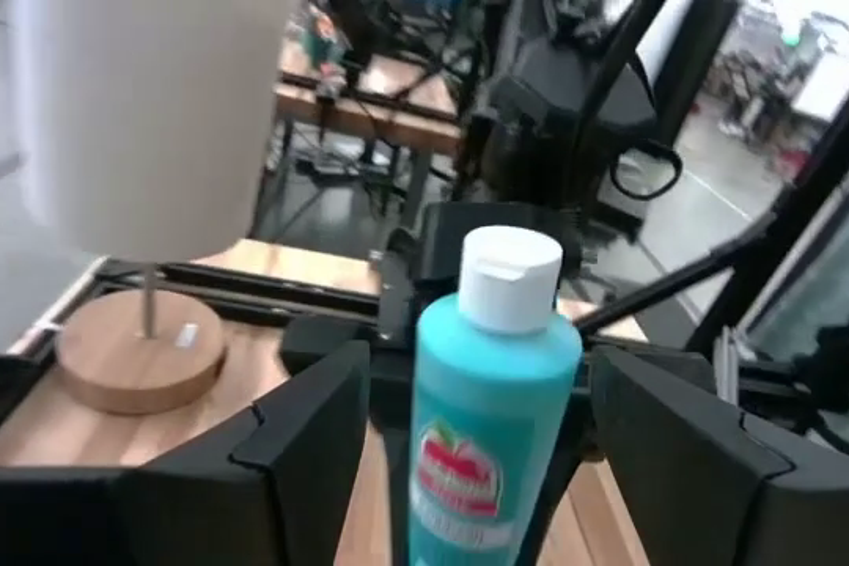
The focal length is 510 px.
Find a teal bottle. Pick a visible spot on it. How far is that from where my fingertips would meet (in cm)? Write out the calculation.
Where the fingertips would meet: pixel (484, 376), depth ≈ 11.0 cm
Teal bottle: pixel (494, 412), depth ≈ 13.1 cm
Forward = object depth - fingertip depth = 13.1 - 11.0 = 2.1 cm
Right of the fingertips ≈ 0.5 cm
Down from the fingertips ≈ 1.3 cm
Distance = sqrt(forward^2 + right^2 + down^2) = sqrt(2.1^2 + 0.5^2 + 1.3^2) = 2.5 cm
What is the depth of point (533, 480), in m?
0.149
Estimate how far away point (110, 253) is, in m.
0.354
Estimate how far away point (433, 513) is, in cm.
15.4
